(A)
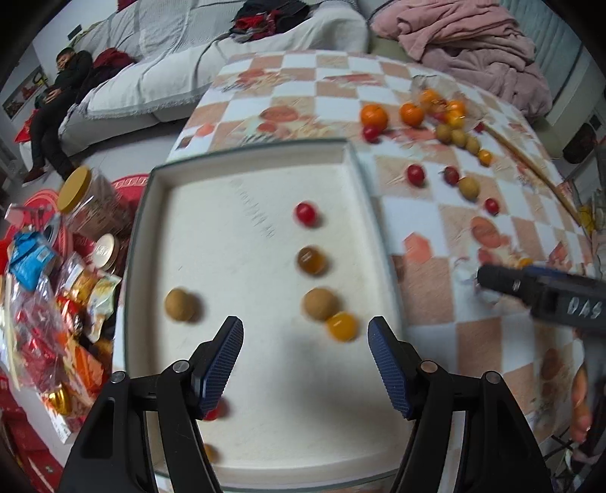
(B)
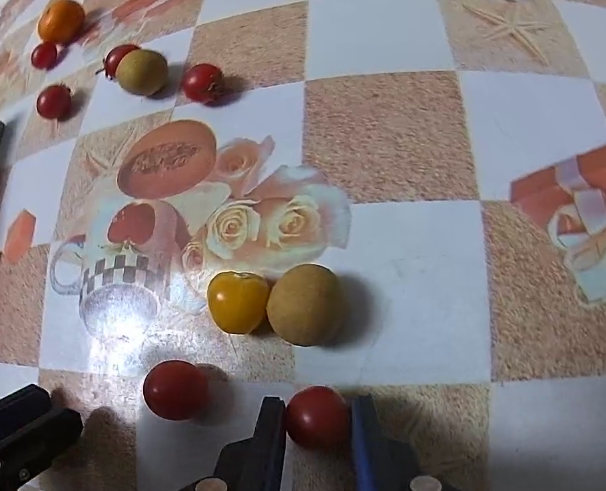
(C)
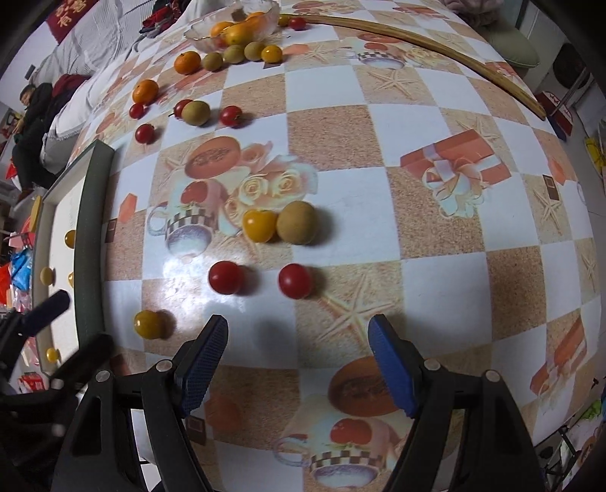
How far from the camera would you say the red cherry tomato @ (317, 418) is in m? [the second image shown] 0.11 meters, roughly.
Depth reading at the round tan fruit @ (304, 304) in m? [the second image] Looks like 0.12 meters.
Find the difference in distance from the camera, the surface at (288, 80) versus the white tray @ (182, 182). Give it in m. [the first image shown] Depth difference is 0.09 meters.
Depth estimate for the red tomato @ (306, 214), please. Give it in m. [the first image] Roughly 0.19 meters from the viewpoint.
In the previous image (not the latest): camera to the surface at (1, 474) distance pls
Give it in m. Depth: 0.09 meters.
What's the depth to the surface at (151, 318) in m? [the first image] The depth is 0.17 meters.
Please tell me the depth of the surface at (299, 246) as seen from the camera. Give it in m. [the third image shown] That's 0.14 meters.
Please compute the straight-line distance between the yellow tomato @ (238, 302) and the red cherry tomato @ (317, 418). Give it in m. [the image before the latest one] ~0.04 meters
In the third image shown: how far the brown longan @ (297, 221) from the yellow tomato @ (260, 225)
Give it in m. The distance is about 0.02 meters.
